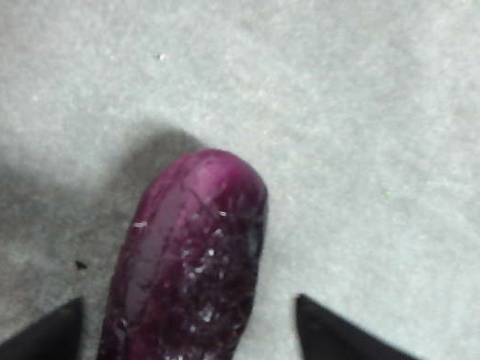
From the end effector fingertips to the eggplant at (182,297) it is 2 centimeters.
